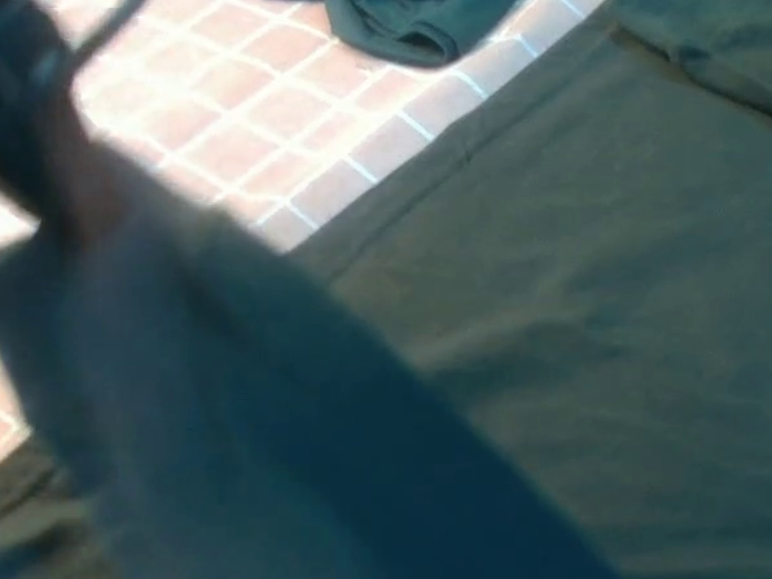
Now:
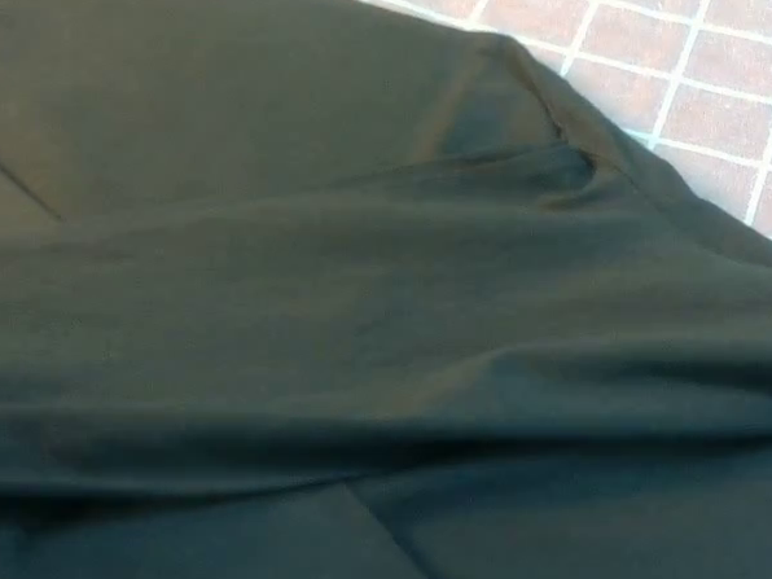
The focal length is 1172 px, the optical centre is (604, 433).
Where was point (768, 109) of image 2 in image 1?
out of view
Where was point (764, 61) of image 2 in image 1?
out of view
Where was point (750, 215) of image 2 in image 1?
out of view
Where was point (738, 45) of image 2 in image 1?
out of view
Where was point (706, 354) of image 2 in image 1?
out of view
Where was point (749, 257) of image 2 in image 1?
out of view
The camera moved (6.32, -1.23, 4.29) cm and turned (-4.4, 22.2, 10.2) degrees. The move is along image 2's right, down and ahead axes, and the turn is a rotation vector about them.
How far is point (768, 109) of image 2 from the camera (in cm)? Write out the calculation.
Match in image 1: out of view, so can't triangulate
Depth by eye ≈ 53.2 cm
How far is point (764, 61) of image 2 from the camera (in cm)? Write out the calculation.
Match in image 1: out of view, so can't triangulate
Depth by eye ≈ 55.2 cm
